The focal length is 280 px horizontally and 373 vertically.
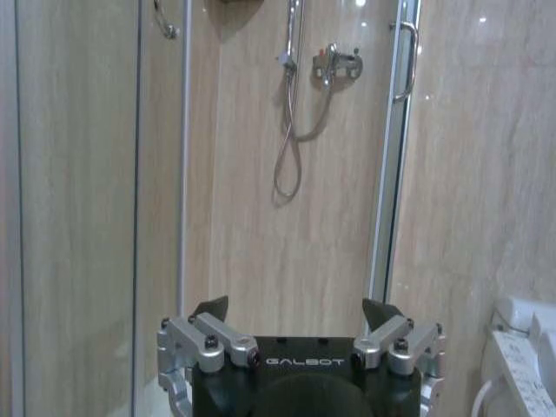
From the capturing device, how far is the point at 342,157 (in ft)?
3.920

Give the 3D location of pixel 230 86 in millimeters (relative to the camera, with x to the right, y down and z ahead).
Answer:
(-241, -442, 1341)

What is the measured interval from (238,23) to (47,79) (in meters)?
0.841

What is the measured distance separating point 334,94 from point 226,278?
0.812 m

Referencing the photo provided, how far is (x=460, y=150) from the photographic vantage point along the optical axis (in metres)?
1.062

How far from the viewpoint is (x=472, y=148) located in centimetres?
104.9

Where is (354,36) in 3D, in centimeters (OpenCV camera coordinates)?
(29.9, -54.2, 116.8)

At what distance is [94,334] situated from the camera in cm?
85.8

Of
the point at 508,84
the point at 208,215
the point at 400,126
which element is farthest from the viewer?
the point at 208,215

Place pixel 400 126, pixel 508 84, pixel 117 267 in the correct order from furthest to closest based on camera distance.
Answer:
pixel 508 84 > pixel 117 267 > pixel 400 126

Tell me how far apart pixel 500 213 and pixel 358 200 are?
50.6 centimetres

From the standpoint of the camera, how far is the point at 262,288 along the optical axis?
4.352 feet

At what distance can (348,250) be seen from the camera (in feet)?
3.929

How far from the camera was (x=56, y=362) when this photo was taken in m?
0.769

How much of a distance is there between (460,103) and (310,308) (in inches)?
33.52

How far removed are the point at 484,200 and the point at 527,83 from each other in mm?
327

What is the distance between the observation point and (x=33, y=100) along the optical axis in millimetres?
667

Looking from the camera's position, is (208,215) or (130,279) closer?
(130,279)

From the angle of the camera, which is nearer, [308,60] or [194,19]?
[194,19]

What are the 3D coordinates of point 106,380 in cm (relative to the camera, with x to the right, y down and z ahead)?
(-56.4, 41.1, 90.7)

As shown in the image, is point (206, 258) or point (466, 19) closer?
point (466, 19)

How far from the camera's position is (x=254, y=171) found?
1.316 metres

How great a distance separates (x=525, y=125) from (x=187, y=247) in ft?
4.387
